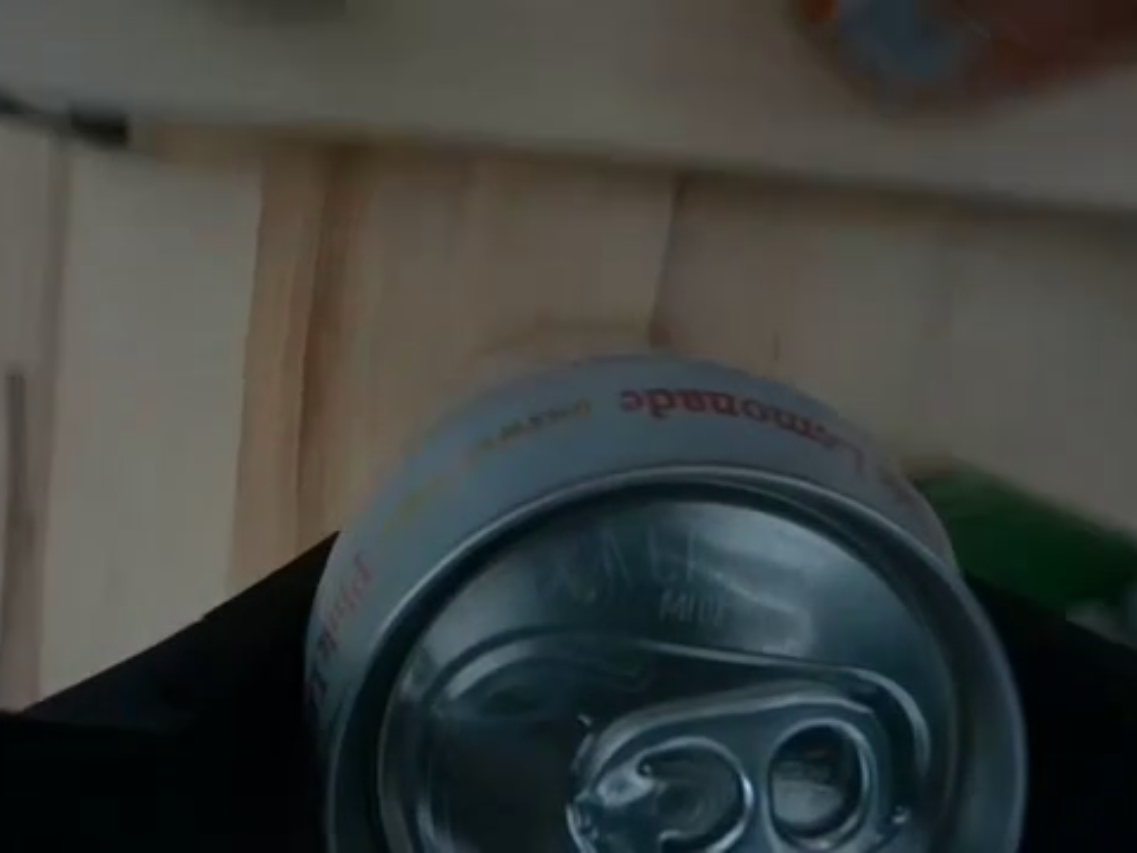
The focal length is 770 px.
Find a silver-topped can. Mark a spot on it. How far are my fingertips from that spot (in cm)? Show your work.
Where the fingertips would meet: pixel (611, 568), depth ≈ 11.0 cm
Silver-topped can: pixel (659, 655), depth ≈ 6.6 cm
Ahead = object depth - fingertip depth = 6.6 - 11.0 = -4.4 cm
Right of the fingertips ≈ 0.0 cm
Down from the fingertips ≈ 0.0 cm
Total distance = sqrt(ahead^2 + right^2 + down^2) = sqrt((-4.4)^2 + 0.0^2 + 0.0^2) = 4.4 cm
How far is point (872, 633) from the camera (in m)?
0.07
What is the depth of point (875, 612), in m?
0.07
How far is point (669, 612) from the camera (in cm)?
6.6
